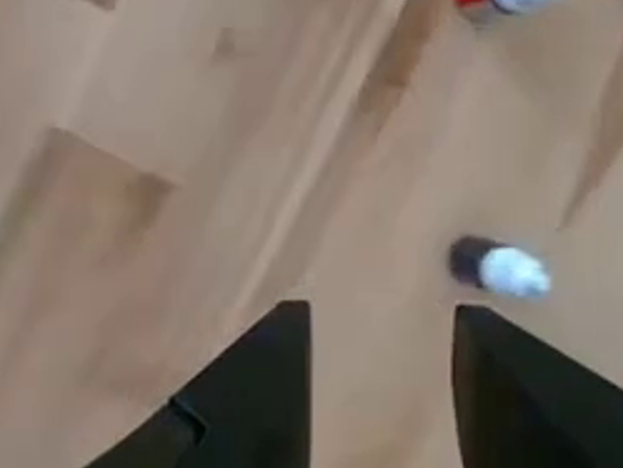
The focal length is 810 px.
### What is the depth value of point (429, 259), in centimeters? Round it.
32

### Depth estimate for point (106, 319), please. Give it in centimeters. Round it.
28

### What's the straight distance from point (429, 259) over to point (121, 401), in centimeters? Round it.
13

